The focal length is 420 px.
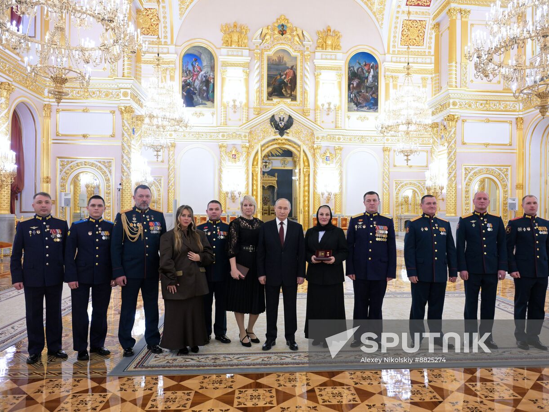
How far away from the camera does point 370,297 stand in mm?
4558

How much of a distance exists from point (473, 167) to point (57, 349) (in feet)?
44.9

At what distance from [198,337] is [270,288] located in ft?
2.96

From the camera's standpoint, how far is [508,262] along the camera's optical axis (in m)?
4.63

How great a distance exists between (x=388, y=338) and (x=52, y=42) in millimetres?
8080

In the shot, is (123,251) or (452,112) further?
(452,112)

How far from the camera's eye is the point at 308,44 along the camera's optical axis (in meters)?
21.1

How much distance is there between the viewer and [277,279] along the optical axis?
14.5 ft

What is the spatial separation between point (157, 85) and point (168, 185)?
21.4ft

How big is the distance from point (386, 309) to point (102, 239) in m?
4.22

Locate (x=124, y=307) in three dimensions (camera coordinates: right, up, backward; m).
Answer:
(-1.56, -1.05, -4.37)

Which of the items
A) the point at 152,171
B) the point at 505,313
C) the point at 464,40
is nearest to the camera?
the point at 505,313

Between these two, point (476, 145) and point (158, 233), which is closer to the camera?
point (158, 233)

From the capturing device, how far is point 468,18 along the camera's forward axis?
45.1ft

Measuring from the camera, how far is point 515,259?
184 inches

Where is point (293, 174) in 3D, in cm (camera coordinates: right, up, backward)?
(104, 171, -2232)

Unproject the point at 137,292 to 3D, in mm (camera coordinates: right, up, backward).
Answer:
(-1434, -906, -4389)

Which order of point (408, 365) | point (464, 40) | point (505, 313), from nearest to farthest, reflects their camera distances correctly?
point (408, 365), point (505, 313), point (464, 40)

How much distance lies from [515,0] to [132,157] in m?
12.0

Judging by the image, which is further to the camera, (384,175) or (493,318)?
(384,175)

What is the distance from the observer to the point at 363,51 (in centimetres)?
2147

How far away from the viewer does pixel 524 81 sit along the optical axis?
958 cm

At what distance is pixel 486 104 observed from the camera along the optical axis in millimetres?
13900
